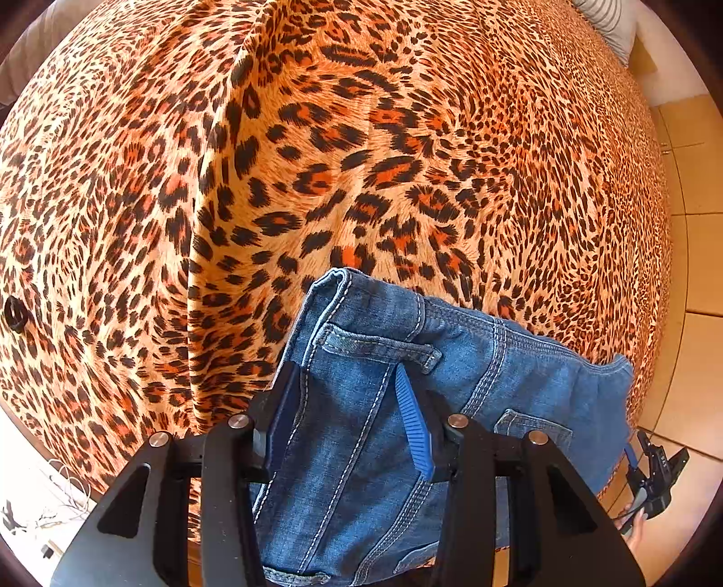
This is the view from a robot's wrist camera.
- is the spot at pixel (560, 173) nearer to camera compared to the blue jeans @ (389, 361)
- No.
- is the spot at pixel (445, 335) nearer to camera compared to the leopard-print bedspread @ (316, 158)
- Yes.
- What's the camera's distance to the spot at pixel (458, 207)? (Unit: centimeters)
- About 15.0 cm from the camera.
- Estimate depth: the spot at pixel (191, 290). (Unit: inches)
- It's 4.2 in away.
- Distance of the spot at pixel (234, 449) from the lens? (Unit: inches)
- I'd say 2.4 in.
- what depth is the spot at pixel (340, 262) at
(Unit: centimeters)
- Depth: 13.2 cm.
